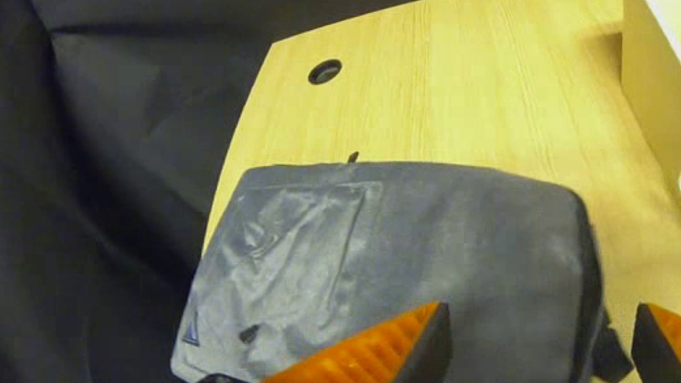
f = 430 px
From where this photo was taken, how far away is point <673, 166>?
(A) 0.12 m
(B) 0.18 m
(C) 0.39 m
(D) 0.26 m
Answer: D
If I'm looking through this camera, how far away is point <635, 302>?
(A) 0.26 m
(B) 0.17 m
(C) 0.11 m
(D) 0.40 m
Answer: A
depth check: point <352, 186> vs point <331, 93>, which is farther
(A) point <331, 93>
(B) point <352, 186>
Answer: A
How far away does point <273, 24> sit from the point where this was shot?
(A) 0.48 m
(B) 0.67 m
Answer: B
